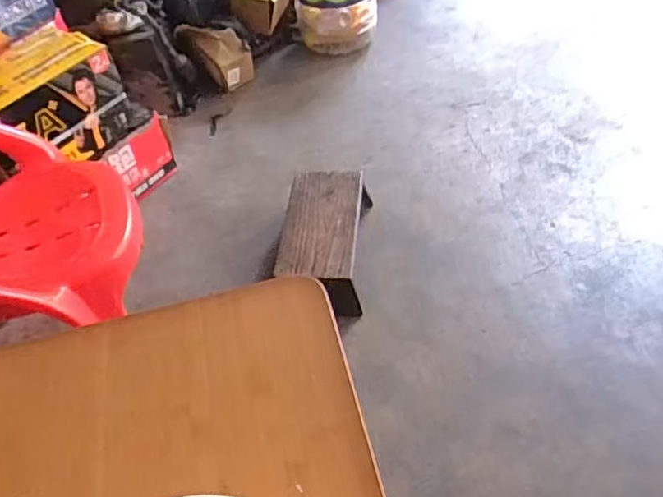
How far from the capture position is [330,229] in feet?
3.991

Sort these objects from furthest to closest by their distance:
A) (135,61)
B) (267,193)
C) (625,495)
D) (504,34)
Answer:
(504,34) → (135,61) → (267,193) → (625,495)

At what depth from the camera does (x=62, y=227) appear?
106.9 centimetres

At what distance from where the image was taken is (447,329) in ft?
3.770

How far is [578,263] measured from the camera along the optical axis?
1.266 metres

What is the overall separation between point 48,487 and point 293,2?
1.768m

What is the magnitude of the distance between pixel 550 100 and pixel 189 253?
1.057 meters

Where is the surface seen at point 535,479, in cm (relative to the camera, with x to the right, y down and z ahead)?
(32.2, 36.4, 94.6)

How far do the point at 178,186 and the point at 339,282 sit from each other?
616mm

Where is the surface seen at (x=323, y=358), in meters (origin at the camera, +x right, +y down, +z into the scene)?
(-0.008, 0.107, 0.581)

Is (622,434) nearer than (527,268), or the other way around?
(622,434)

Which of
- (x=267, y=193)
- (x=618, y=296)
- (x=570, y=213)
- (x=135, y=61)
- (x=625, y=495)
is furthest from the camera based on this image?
(x=135, y=61)

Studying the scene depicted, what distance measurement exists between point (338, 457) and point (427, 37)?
1781 millimetres

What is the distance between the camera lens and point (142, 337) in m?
0.616

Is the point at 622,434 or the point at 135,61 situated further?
the point at 135,61

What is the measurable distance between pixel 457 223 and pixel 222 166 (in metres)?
0.647

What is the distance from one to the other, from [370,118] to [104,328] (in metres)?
1.151

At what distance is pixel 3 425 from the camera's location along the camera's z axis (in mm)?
570

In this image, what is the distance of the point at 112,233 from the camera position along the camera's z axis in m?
1.029

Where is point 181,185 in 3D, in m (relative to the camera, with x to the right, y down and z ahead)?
(-0.394, -0.167, 1.556)

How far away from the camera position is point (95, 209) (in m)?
1.083

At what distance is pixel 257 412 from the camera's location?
55.0cm

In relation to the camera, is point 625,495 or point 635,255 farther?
point 635,255
